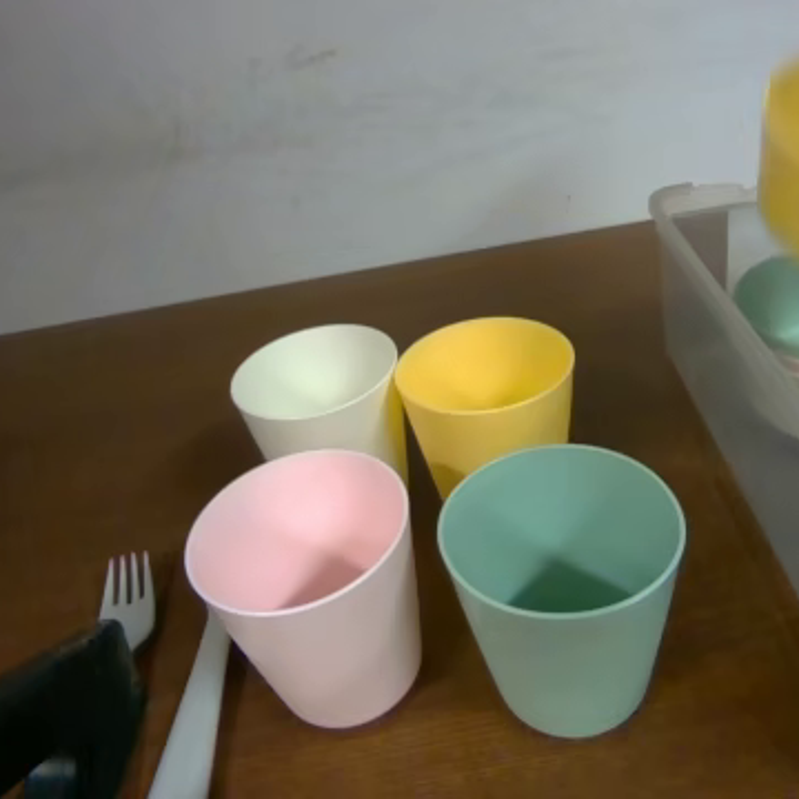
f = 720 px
Is the pink cup at <300, 573> positioned to the left or right of the gripper in this frame? Answer: left
What is the lateral distance, with direction, from the gripper tips to the teal cup at <562, 518>? Answer: right 2.8 centimetres
What is the Euclidean distance from the gripper fingertips to the yellow cup at <489, 367>? Answer: approx. 25.5 centimetres
